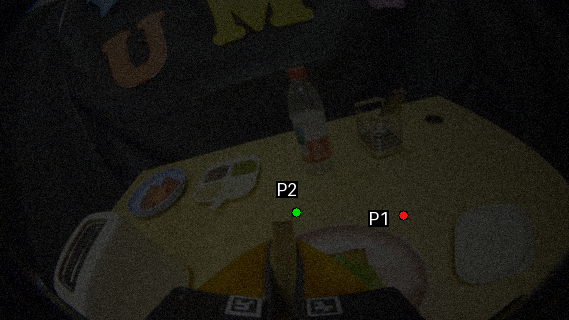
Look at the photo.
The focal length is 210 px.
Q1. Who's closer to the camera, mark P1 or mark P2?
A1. Mark P1

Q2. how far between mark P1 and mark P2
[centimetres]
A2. 16.9 cm

